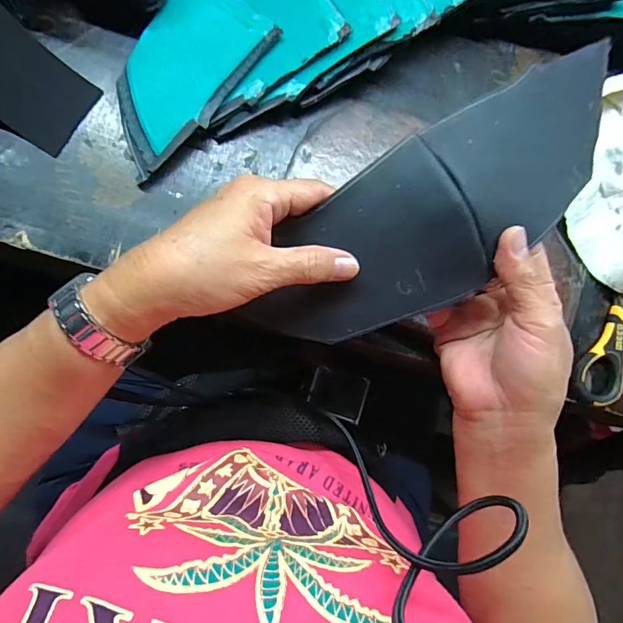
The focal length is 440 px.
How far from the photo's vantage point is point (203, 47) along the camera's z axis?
14.22 inches

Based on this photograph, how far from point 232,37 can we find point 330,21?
78 millimetres

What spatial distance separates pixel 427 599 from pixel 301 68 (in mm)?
375

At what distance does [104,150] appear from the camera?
0.353m

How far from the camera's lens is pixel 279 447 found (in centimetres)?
31.9

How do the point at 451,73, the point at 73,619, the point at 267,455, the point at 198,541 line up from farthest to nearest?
the point at 451,73 > the point at 267,455 > the point at 198,541 > the point at 73,619

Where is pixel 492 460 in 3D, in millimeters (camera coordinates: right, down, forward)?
(114, 94, 272)

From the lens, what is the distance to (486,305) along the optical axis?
0.296 metres

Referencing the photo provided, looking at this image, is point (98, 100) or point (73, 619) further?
point (98, 100)

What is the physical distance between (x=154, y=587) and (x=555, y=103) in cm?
35.0

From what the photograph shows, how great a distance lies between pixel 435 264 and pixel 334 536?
6.75 inches

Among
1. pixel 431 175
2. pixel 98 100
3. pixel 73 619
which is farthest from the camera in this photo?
pixel 98 100

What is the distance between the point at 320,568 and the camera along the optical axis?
21.2 cm

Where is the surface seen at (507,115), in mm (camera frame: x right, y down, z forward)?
(114, -113, 275)

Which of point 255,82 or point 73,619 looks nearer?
point 73,619

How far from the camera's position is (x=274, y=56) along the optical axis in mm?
365

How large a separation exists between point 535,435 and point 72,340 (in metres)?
0.263

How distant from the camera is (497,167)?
0.268 m

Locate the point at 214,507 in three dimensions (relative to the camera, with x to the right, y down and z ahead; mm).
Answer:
(-58, 118, 251)

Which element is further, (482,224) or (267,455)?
(267,455)

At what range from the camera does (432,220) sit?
10.11 inches

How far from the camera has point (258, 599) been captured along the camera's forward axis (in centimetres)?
18.8

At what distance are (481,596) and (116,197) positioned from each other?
39.8cm
